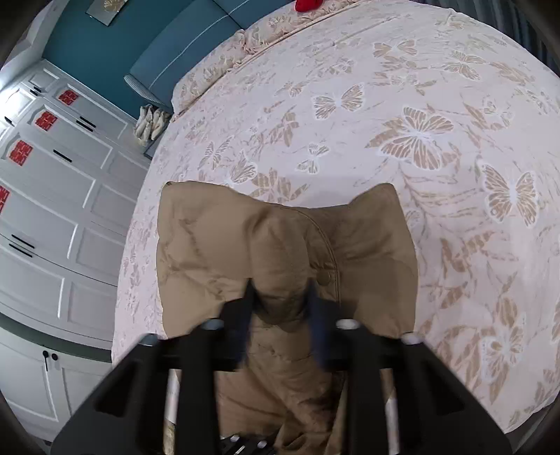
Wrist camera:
The Euclidean distance from the surface at 414,153 to the surface at 203,136 measures 70 cm.
The nearer to the camera, of the surface at 414,153 and the surface at 160,146, is the surface at 414,153.
The photo places the surface at 143,172 at a depth of 168 cm.
The surface at 325,317 is at a depth of 8 cm.
The photo places the surface at 441,298 at a depth of 17 cm.
The distance between the camera and the surface at 135,189 comes out to 156 cm.
Relative to the camera, the surface at 203,136 sits at a depth of 71 cm.
A straight line from the surface at 325,317 to the surface at 135,189 would be 198 cm long.
